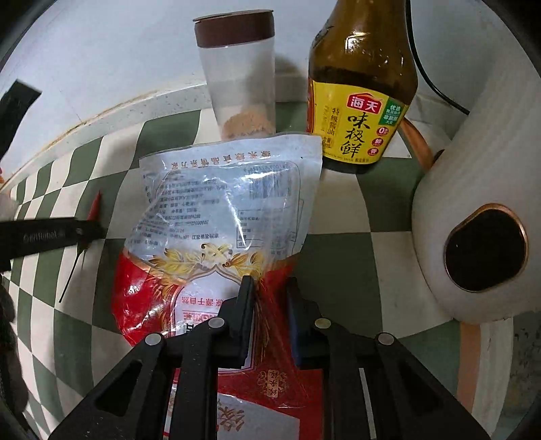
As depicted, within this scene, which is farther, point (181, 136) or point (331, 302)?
point (181, 136)

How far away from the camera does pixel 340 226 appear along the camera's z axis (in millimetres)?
158

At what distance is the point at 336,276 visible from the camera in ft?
0.470

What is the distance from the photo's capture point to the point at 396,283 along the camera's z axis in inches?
5.37

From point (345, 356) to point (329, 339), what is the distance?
12 millimetres

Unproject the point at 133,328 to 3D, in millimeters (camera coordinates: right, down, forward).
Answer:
(-100, 72, 118)

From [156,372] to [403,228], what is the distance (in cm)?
19.3

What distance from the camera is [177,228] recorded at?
0.512 ft

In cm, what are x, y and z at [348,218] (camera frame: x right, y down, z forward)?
(6.4, -1.0, 16.1)

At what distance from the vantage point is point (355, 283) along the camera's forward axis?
13.9 cm

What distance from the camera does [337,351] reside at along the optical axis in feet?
0.205

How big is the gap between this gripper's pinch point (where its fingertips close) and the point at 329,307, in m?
0.045

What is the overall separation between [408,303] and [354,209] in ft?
0.295

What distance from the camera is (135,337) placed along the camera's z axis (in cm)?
11.6

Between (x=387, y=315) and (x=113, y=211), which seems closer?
(x=387, y=315)

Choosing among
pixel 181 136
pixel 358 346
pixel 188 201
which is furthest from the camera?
pixel 181 136

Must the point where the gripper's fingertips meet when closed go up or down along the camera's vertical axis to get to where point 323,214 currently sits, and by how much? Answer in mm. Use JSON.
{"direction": "up", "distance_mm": 50}

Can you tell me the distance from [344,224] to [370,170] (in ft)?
0.225

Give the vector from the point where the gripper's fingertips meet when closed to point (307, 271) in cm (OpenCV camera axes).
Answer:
(2.6, -0.7, 1.8)

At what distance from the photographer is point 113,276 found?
5.96 inches

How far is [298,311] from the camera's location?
9.1 cm

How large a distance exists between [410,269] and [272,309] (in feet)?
0.383

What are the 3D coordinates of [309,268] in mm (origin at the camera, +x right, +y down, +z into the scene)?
(29, 28, 148)

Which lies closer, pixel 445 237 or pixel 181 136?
pixel 445 237

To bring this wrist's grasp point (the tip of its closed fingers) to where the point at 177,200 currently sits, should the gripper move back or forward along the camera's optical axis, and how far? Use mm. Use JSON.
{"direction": "forward", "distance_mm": 33}

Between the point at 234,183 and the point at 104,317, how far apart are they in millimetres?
174

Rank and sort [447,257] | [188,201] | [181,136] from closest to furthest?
[447,257]
[188,201]
[181,136]
